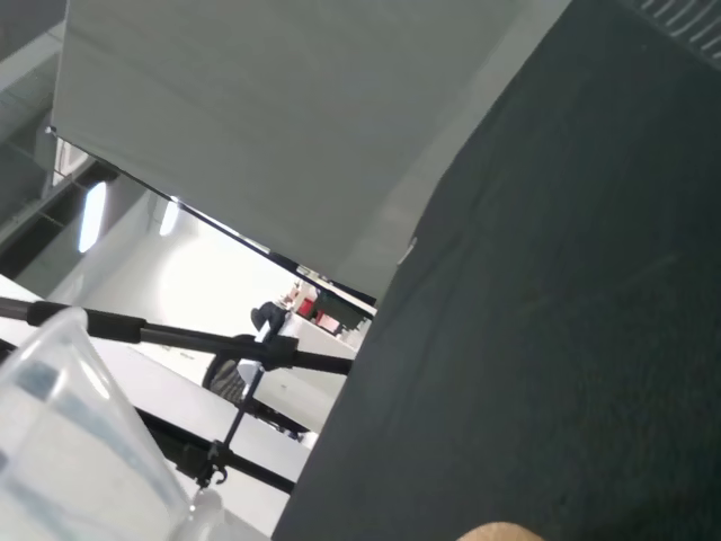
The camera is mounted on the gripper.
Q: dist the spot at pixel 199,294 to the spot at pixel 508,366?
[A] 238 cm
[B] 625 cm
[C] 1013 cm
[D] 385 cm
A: [B] 625 cm
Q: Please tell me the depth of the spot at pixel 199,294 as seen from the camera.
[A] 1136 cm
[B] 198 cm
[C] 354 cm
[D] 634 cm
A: [D] 634 cm
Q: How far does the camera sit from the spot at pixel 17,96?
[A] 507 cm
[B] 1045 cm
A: [A] 507 cm
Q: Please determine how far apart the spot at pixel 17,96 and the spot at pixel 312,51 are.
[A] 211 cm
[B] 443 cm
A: [B] 443 cm
